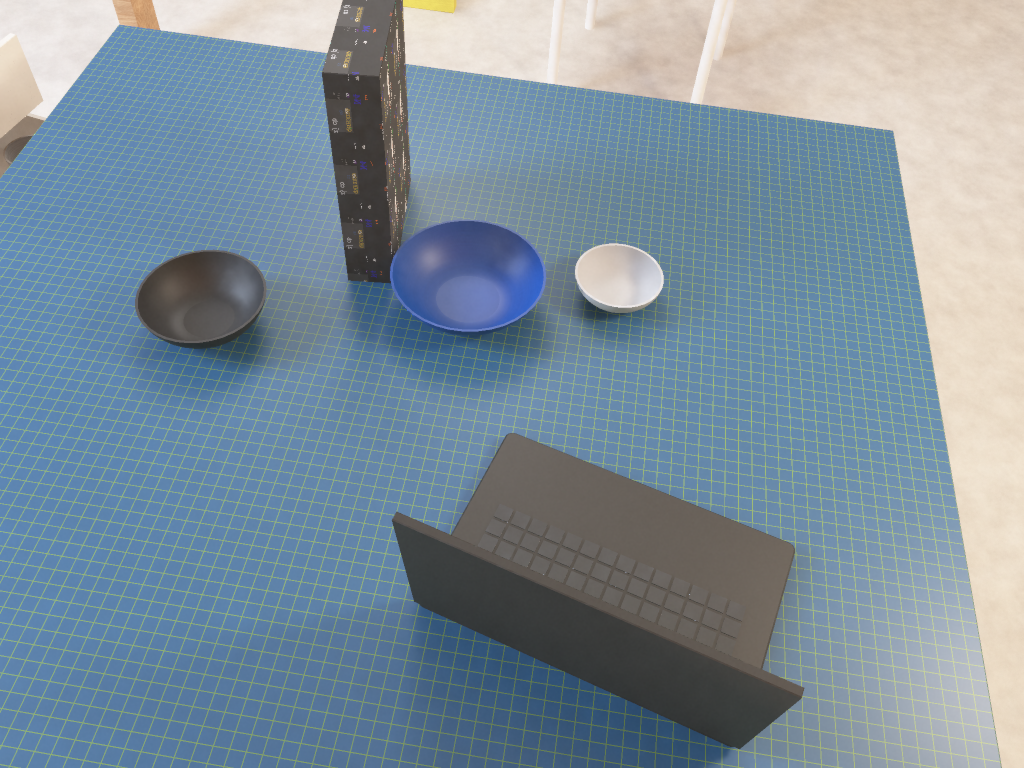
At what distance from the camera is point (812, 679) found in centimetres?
85.5

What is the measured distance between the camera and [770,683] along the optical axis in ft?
2.098

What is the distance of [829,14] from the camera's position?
2.781 metres

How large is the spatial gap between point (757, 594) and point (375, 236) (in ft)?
1.910

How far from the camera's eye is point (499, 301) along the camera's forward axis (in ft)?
3.683

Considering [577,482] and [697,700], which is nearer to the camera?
[697,700]

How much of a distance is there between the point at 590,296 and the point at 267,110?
0.592m

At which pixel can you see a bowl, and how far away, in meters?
(201, 298), 1.099 meters

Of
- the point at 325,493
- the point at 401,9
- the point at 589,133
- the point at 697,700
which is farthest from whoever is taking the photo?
the point at 589,133

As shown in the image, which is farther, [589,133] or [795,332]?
[589,133]

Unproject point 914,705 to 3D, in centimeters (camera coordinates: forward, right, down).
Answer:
(84.6, 37.4, 29.9)

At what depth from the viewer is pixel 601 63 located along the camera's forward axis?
100.64 inches

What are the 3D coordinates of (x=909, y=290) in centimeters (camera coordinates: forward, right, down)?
(117.8, 51.5, -12.1)

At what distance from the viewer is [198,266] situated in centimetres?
109.7

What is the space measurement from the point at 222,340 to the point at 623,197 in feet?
1.887

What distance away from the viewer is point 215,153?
4.168 ft

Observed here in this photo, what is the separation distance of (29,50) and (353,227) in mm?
1917

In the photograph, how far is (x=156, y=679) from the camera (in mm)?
823
